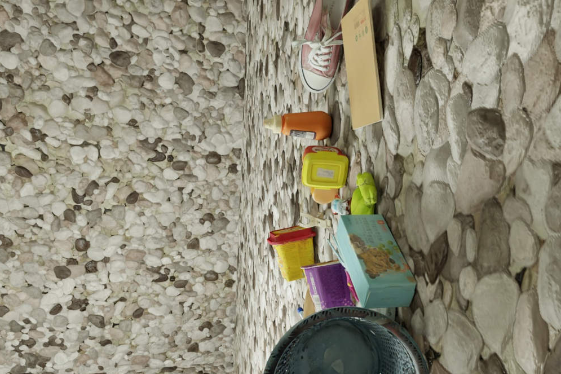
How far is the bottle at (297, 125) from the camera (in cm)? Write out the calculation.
Edge pixels: (263, 125), (332, 125)
Physical size across the view ≈ 15.4 cm
Apparent size = 332 - 263 = 69 px
Focal length ≈ 520 px
Depth = focal length × physical size / apparent size = 520 × 15.4 / 69 = 116.1 cm
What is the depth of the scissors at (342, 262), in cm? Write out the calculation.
Edge pixels: (329, 233), (358, 305)
Physical size across the view ≈ 13.1 cm
Apparent size = √((358 - 329)² + (305 - 233)²) = 78 px
Depth = focal length × physical size / apparent size = 520 × 13.1 / 78 = 87.3 cm
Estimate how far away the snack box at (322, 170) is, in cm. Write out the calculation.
Edge pixels: (301, 167), (348, 167)
Physical size across the view ≈ 9.6 cm
Apparent size = 348 - 301 = 47 px
Depth = focal length × physical size / apparent size = 520 × 9.6 / 47 = 106.2 cm
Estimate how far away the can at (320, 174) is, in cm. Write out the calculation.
Edge pixels: (323, 145), (323, 204)
Physical size across the view ≈ 12.9 cm
Apparent size = 204 - 145 = 59 px
Depth = focal length × physical size / apparent size = 520 × 12.9 / 59 = 113.7 cm
